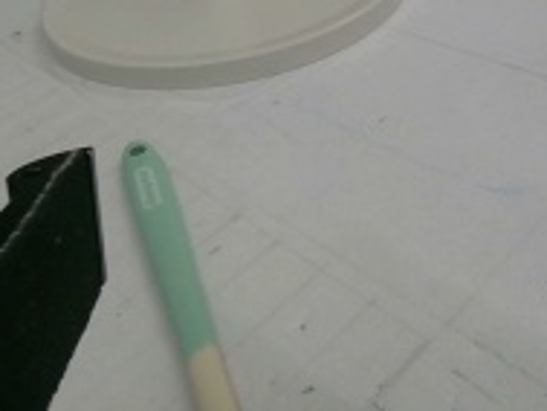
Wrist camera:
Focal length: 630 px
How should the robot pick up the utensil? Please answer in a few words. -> Grip it gently around its handle.
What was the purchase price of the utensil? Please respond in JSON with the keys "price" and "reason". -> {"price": null, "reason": "The price cannot be determined from the photo."}
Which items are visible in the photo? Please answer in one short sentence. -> A pale rounded object, a two-tone utensil handle and a dark piece with a light line along it are visible on a whitish, marked surface.
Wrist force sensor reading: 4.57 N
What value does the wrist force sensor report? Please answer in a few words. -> 4.57 N
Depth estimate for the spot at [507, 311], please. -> The depth is 17.7 centimetres.
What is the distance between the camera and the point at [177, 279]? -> 19.7 centimetres, roughly.
